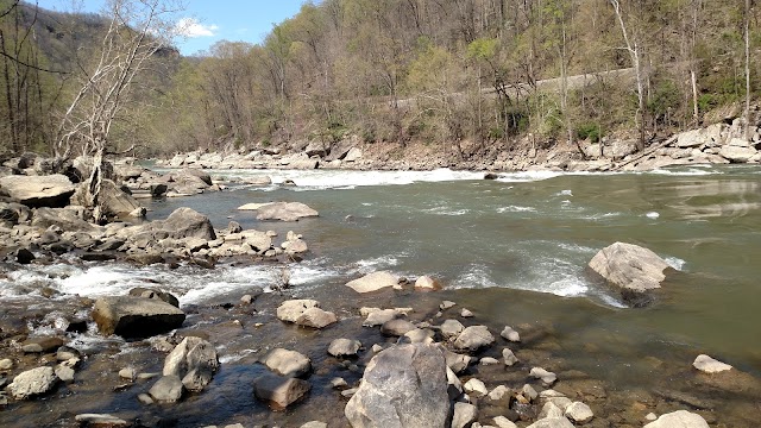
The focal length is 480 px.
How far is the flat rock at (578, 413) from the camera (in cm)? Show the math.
Edge pixels: (564, 413), (593, 413)
Physical span ≈ 28.8 cm
Apparent span = 593 − 564 = 29 px
Distance = focal length × physical span ÷ apparent span = 480 × 28.8 ÷ 29 = 476.7 cm
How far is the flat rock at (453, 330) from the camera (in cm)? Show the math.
Edge pixels: (439, 328), (464, 328)
Physical span ≈ 35.3 cm
Apparent span = 464 − 439 = 25 px
Distance = focal length × physical span ÷ apparent span = 480 × 35.3 ÷ 25 = 677.8 cm
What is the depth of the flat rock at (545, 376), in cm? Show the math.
Edge pixels: (530, 369), (556, 381)
Physical span ≈ 32.6 cm
Apparent span = √((556 − 530)² + (381 − 369)²) = 29 px
Distance = focal length × physical span ÷ apparent span = 480 × 32.6 ÷ 29 = 539.6 cm
